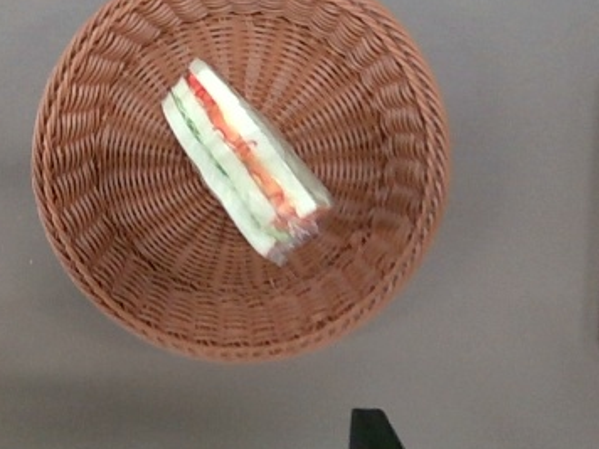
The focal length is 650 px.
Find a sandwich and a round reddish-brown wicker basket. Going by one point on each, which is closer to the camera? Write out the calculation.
Sandwich: pixel (243, 160), depth ≈ 41.0 cm
Round reddish-brown wicker basket: pixel (91, 219), depth ≈ 49.9 cm
Compare the depths: 41.0 < 49.9
Closer to the camera: sandwich
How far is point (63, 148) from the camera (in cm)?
46.8
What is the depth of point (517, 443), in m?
0.573
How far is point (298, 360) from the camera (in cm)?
55.6
